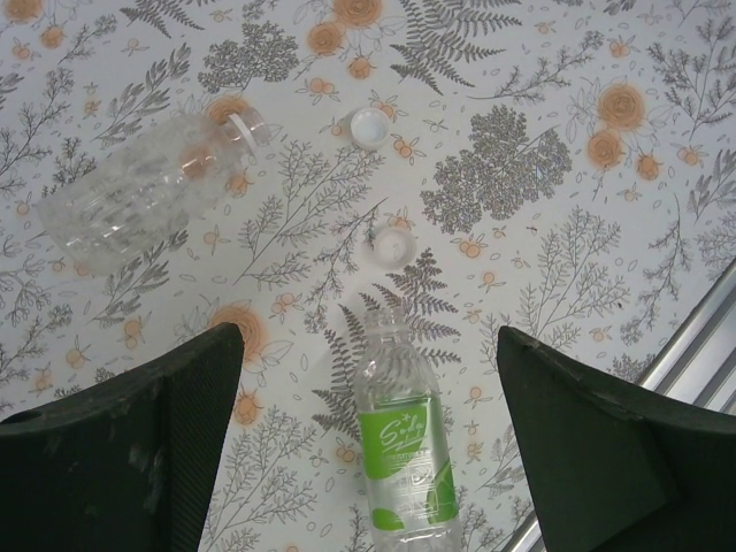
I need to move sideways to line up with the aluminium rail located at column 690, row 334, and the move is 25.7 cm right.
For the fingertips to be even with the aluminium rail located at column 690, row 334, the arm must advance 11.5 cm.
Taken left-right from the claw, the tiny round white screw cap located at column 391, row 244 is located 1.9 cm right.
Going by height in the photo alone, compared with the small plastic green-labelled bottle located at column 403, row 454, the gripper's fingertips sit higher.
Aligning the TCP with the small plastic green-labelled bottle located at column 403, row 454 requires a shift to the right.
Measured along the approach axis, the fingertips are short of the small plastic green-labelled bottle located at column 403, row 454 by 1.4 cm.
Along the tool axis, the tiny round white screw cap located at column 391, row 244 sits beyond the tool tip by 16.7 cm.
